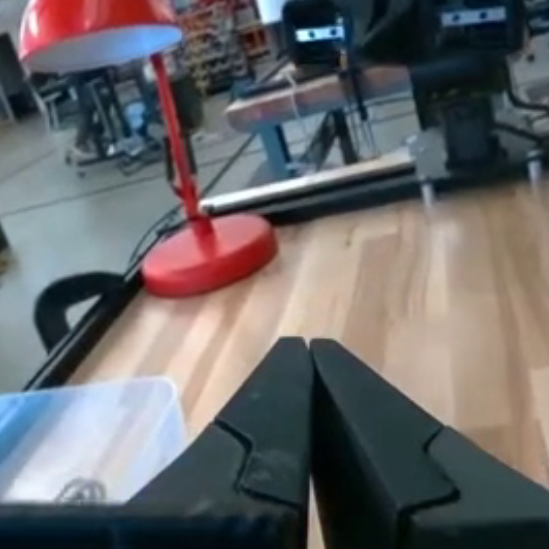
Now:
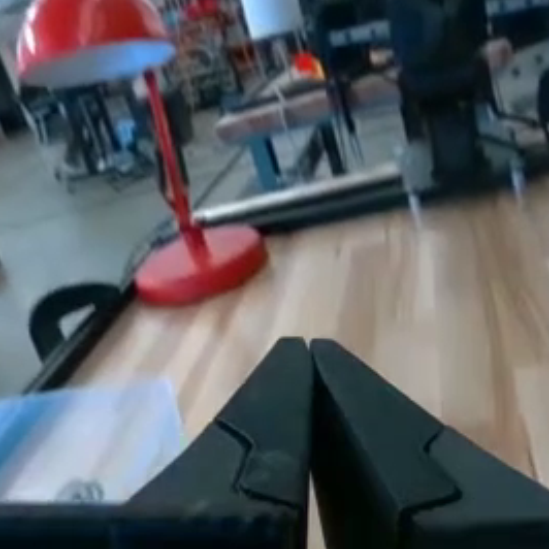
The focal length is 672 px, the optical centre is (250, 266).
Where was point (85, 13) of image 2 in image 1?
out of view
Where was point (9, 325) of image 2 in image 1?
[18, 310]
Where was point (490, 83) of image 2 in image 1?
[505, 70]
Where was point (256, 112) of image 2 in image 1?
[267, 98]
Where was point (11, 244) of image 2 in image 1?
[21, 229]
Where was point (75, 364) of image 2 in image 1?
[79, 356]
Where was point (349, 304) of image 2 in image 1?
[360, 298]
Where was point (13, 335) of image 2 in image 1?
[22, 321]
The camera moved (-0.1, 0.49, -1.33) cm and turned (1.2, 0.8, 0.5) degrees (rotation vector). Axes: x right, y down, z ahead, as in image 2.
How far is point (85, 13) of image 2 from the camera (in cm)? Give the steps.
Same point in image 1: out of view, so can't triangulate
Estimated depth ≈ 48.0 cm
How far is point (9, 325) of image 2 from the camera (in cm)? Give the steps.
Same point in image 1: (18, 310)
Lens distortion: small
With the camera's turn undone = (18, 310) rotated by (-1.2, -0.8, -0.5) degrees = (8, 326)
Disparity in x = 8 - 9 = -1 px, too small to triangulate
Estimated depth ≈ 365.7 cm
